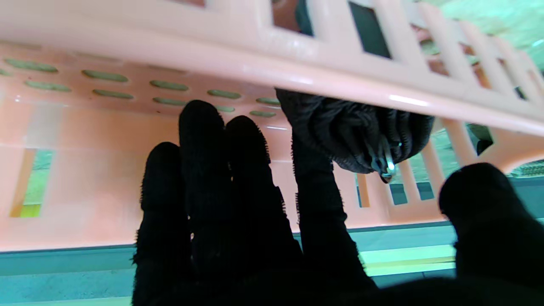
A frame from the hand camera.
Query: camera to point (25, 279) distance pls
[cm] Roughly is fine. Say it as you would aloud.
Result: Thirty-four centimetres.
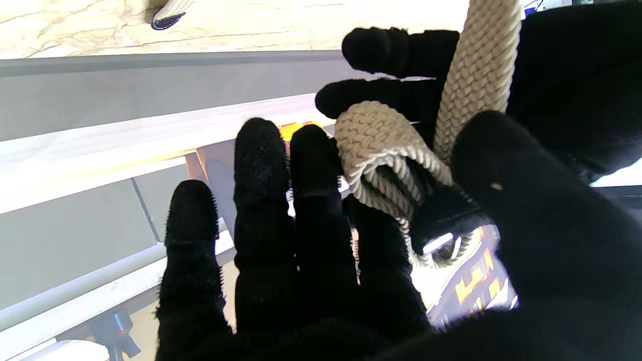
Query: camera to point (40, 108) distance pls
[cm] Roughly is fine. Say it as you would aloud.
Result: Twenty-nine centimetres.
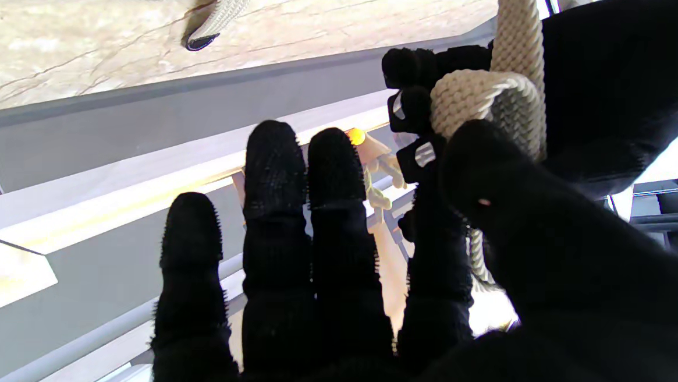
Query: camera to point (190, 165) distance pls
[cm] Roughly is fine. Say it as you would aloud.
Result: Forty centimetres.
